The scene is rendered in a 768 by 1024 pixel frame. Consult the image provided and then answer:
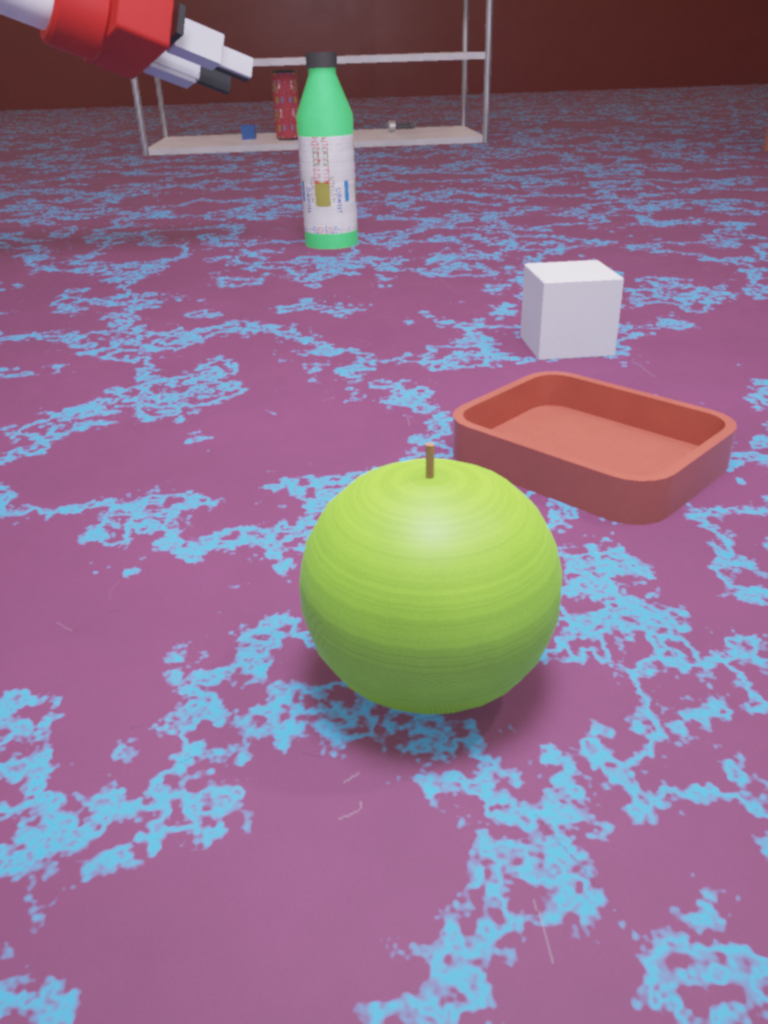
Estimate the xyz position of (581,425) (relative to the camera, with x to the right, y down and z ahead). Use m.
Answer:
(0.104, -0.046, 0.427)

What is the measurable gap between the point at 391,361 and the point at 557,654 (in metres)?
0.303

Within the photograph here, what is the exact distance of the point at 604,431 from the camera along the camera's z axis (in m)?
0.420

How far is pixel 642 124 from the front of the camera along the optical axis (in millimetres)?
1985

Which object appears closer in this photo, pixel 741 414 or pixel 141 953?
pixel 141 953

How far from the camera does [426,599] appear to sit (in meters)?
0.208

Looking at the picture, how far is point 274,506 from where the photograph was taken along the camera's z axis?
1.203 feet

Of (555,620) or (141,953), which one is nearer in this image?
(141,953)

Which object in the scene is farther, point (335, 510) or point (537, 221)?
point (537, 221)

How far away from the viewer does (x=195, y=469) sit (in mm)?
402

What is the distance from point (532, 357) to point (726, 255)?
355mm

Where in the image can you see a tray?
(597, 438)

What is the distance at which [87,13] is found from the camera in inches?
24.64

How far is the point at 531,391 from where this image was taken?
44.2 cm

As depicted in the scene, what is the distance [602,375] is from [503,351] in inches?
2.91

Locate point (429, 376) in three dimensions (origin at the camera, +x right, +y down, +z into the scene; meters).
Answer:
(0.028, -0.085, 0.506)

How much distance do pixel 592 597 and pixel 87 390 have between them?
1.136 feet

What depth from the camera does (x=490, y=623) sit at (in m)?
0.211

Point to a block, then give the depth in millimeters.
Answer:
(570,309), 511 millimeters
